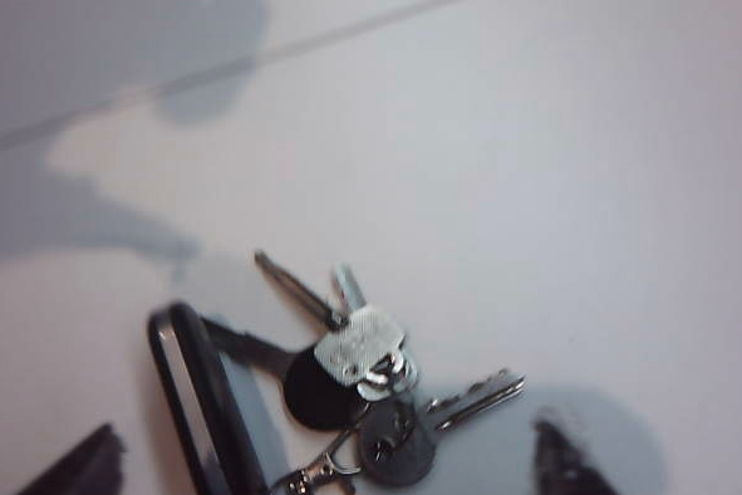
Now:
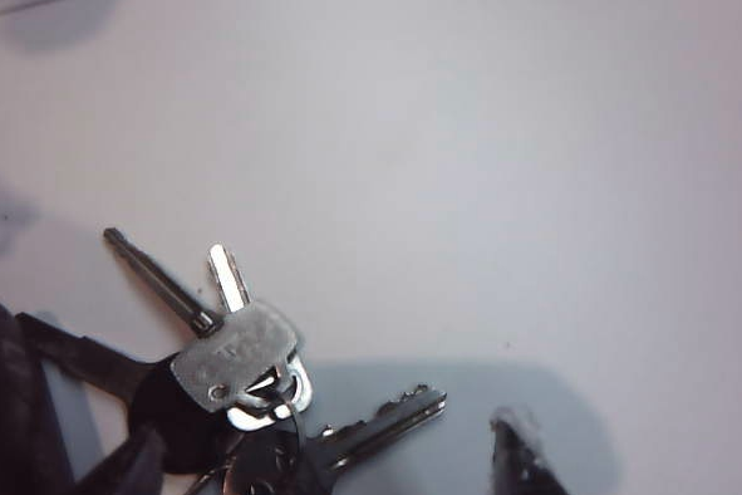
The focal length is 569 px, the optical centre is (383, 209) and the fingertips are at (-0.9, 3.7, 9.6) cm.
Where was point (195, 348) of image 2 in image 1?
[329, 339]
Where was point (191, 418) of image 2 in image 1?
[331, 390]
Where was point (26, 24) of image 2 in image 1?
[175, 106]
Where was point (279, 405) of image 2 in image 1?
[395, 382]
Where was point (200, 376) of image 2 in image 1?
[335, 360]
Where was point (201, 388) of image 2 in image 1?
[337, 369]
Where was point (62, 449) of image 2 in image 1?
[239, 417]
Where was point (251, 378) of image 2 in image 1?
[373, 362]
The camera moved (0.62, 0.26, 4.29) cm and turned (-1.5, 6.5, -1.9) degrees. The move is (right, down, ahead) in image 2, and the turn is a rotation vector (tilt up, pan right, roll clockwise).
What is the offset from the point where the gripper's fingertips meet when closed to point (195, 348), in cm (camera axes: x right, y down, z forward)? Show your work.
In image 1: (329, 339)
Lens distortion: small
With the camera's turn undone = (329, 339) rotated by (1.5, -6.5, 1.9) degrees = (259, 323)
Parallax in x = 259 - 195 = 64 px
Pixels from centre = 259 - 383 = -124 px
Depth = (focal length * move right - pixels from centre * move ahead) / parallax = (569 * 0.62 - (-124) * 4.29) / 64 = (352.78 - (-531.96)) / 64 = 884.74 / 64 = 13.8 cm
Right of the camera = (x - centre x) * depth / focal length = (195 - 383) * 13.8 / 569 = -4.6 cm
Down from the camera = (y - centre y) * depth / focal length = (348 - 209) * 13.8 / 569 = 3.4 cm
Offset = (right, down, depth) - fingertips = (-4.6, 3.4, 13.8) - (-0.9, 3.7, 9.6) = (-3.7, -0.3, 4.2) cm
Between the fingers? no
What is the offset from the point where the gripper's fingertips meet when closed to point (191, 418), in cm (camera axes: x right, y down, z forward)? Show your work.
In image 1: (331, 390)
Lens distortion: small
With the camera's turn undone = (331, 390) rotated by (1.5, -6.5, 1.9) degrees = (260, 374)
Parallax in x = 260 - 191 = 69 px
Pixels from centre = 260 - 383 = -123 px
Depth = (focal length * move right - pixels from centre * move ahead) / parallax = (569 * 0.62 - (-123) * 4.29) / 69 = (352.78 - (-527.67)) / 69 = 880.45 / 69 = 12.8 cm
Right of the camera = (x - centre x) * depth / focal length = (191 - 383) * 12.8 / 569 = -4.3 cm
Down from the camera = (y - centre y) * depth / focal length = (418 - 209) * 12.8 / 569 = 4.7 cm
Offset = (right, down, depth) - fingertips = (-4.3, 4.7, 12.8) - (-0.9, 3.7, 9.6) = (-3.4, 1.0, 3.2) cm
Between the fingers? no
